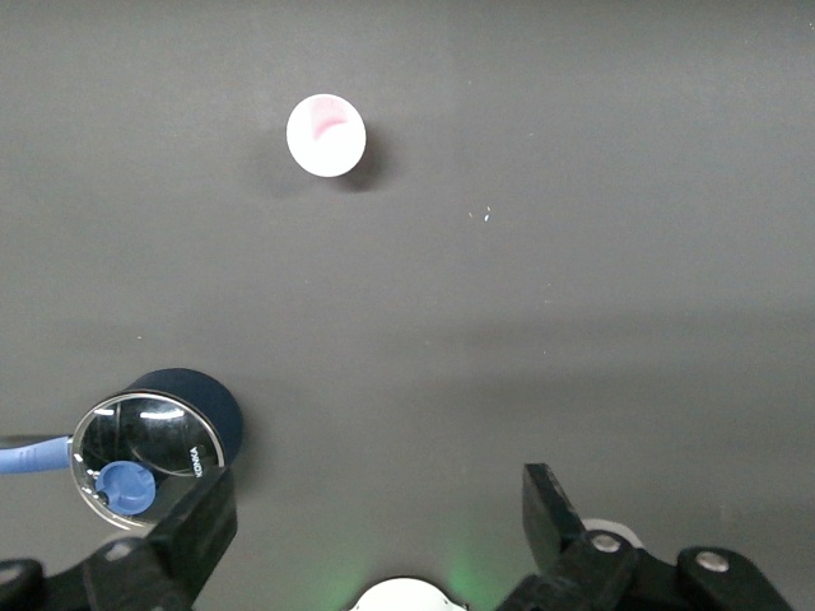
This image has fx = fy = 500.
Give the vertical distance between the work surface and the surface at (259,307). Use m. ~0.000 m.
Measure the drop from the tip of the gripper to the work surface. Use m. ~0.440 m.
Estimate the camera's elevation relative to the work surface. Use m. ~0.584 m.
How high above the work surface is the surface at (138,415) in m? ~0.072 m.
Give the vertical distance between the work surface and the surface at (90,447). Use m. ~0.080 m.
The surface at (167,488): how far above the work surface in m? ~0.094 m.
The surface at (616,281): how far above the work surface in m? ~0.000 m.
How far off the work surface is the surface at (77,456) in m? ~0.085 m.
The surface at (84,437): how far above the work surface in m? ~0.080 m.
